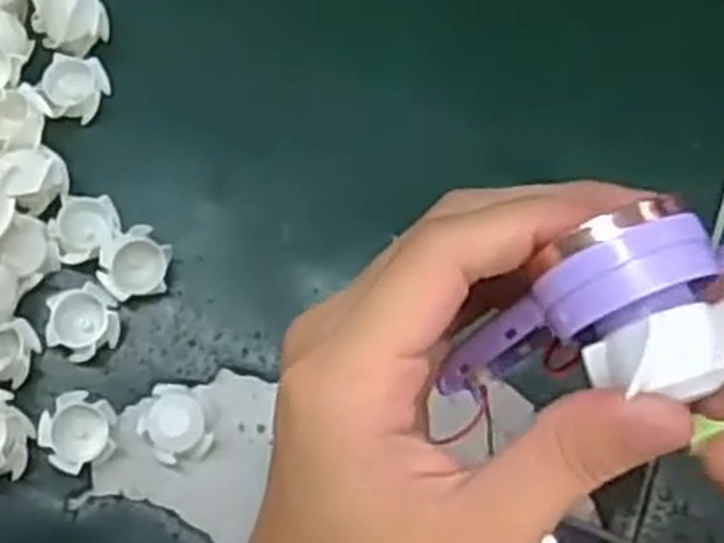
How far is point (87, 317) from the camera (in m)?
0.438
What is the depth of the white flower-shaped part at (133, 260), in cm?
45.0
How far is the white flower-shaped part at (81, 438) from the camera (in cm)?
42.9
